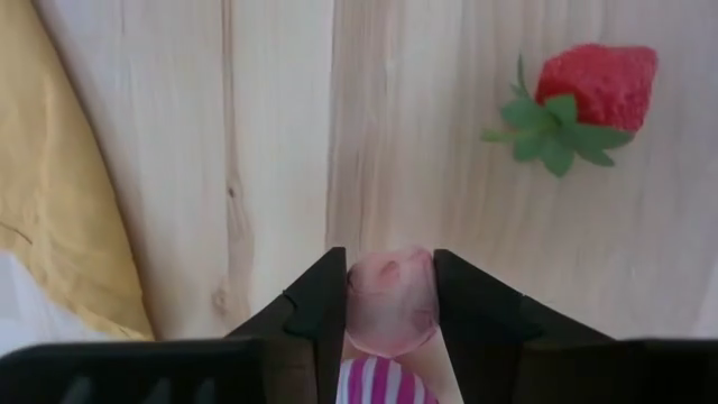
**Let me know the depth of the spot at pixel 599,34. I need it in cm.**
around 11.5 cm

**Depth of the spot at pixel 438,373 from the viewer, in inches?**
around 6.1 in

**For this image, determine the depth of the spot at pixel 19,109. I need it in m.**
around 0.166 m

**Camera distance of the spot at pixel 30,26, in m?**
around 0.158 m

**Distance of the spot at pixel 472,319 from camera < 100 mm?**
yes

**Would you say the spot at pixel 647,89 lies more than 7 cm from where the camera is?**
yes

